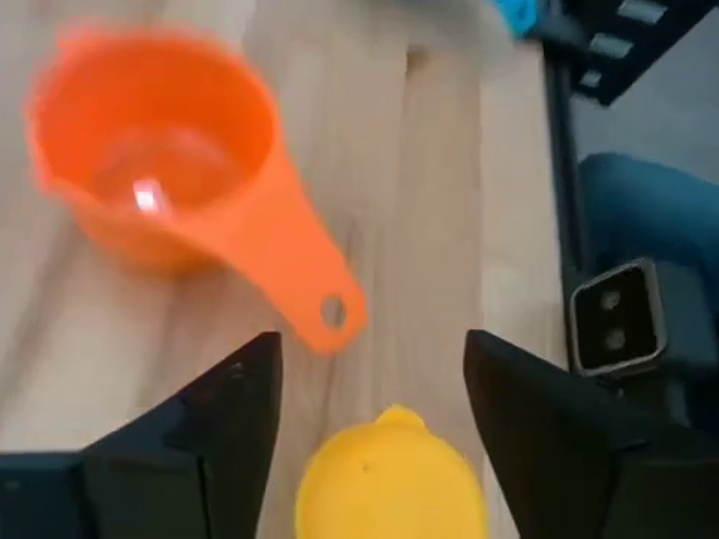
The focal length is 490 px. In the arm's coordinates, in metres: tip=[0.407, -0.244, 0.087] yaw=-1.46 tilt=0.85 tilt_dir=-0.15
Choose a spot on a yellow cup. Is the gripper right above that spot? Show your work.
Yellow cup: at (388, 484)
Spot straight below the gripper: (288, 422)
Error right in the image ≈ 0.025 m
Error up in the image ≈ -0.023 m
Image right, in the arm's axes = (cos(yaw), sin(yaw)) = (cos(-1.46), sin(-1.46)) = (0.111, -0.994)
Image up, in the arm's axes = (-sin(yaw), cos(yaw)) = (0.994, 0.111)
Move = error right × image right + error up × image up = 0.025 × (0.111, -0.994) + (-0.023) × (0.994, 0.111) = (-0.020, -0.027) m
Target = tip + move = (0.407, -0.244) + (-0.020, -0.027) = (0.387, -0.271) m
Distance to move = √((-0.020)² + (-0.027)²) = 0.034 m
Lined up (within 0.02 m)? 0.034 ≥ 0.02, so no
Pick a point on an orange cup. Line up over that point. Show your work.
Orange cup: at (162, 159)
Spot straight below the gripper: (288, 422)
Error right in the image ≈ -0.061 m
Error up in the image ≈ 0.107 m
Image right, in the arm's axes = (cos(yaw), sin(yaw)) = (cos(-1.46), sin(-1.46)) = (0.111, -0.994)
Image up, in the arm's axes = (-sin(yaw), cos(yaw)) = (0.994, 0.111)
Move = error right × image right + error up × image up = -0.061 × (0.111, -0.994) + 0.107 × (0.994, 0.111) = (0.100, 0.073) m
Target = tip + move = (0.407, -0.244) + (0.100, 0.073) = (0.507, -0.171) m
Distance to move = √(0.100² + 0.073²) = 0.124 m
Already lined up (within 0.02 m)? 0.124 ≥ 0.02, so no
